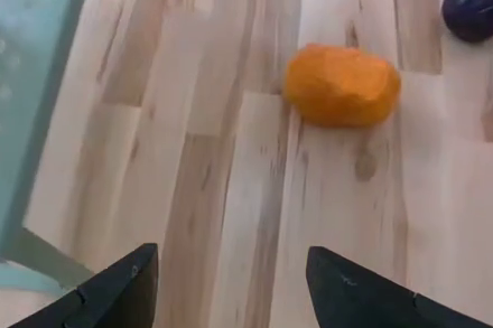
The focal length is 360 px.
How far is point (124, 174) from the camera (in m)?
0.31
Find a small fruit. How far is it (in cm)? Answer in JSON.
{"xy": [477, 18], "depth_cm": 31.3}
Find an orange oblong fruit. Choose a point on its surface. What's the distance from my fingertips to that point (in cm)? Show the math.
Where the fingertips would meet: pixel (233, 268), depth ≈ 11.0 cm
Orange oblong fruit: pixel (343, 83), depth ≈ 27.4 cm
Forward = object depth - fingertip depth = 27.4 - 11.0 = 16.4 cm
Right of the fingertips ≈ 9.9 cm
Down from the fingertips ≈ -11.1 cm
Total distance = √(forward² + right² + down²) = √(16.4² + 9.9² + (-11.1)²) = 22.1 cm
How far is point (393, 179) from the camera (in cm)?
29.9
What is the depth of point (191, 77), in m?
0.34
